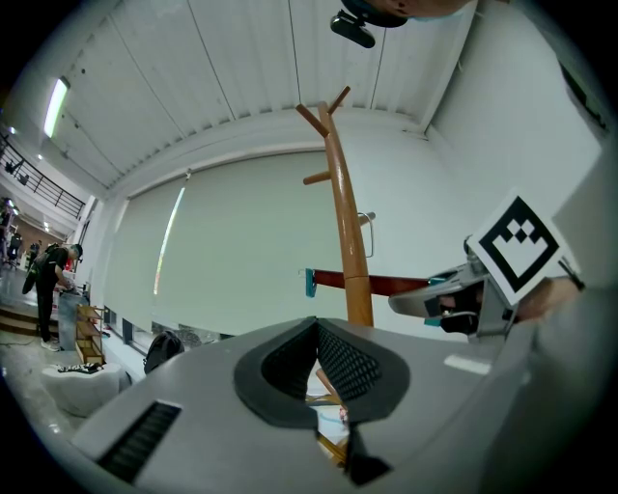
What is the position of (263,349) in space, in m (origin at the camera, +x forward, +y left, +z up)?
(0.063, 0.024, -0.053)

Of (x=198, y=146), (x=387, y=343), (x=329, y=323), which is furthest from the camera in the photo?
(x=198, y=146)

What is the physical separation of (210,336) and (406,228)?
190.3 cm

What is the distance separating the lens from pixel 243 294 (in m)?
0.944

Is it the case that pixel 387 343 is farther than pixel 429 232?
No

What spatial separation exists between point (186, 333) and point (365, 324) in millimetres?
1863

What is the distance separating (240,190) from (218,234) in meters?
0.466

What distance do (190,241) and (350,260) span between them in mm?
1487

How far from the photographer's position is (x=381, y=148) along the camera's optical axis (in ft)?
3.423

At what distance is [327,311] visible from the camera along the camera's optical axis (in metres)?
0.878

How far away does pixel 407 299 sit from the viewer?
0.462ft

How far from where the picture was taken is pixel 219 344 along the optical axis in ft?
0.210

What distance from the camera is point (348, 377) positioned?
0.064 metres

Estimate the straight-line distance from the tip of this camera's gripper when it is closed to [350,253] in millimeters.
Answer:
96

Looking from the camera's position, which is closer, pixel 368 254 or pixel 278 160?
pixel 368 254

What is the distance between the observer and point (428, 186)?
90.1 cm

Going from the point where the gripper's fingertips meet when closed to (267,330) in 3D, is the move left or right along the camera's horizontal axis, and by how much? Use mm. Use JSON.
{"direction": "left", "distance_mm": 36}

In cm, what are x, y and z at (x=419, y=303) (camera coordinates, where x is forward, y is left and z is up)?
(12.9, -11.6, -6.2)

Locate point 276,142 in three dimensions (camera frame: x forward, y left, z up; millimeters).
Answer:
(1273, 345, 1051)

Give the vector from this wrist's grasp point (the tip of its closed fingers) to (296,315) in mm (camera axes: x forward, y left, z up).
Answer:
(771, 97, -398)

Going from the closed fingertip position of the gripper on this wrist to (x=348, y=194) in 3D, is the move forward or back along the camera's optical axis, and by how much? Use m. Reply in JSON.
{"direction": "forward", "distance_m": 0.101}

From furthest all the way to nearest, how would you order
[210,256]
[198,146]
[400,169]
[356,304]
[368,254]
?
1. [198,146]
2. [210,256]
3. [400,169]
4. [368,254]
5. [356,304]

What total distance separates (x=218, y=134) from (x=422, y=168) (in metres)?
2.018

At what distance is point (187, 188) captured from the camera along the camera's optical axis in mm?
1353

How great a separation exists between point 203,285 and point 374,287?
49.29 inches

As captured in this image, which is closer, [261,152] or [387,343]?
[387,343]

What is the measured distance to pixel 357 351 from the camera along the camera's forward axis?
62 mm
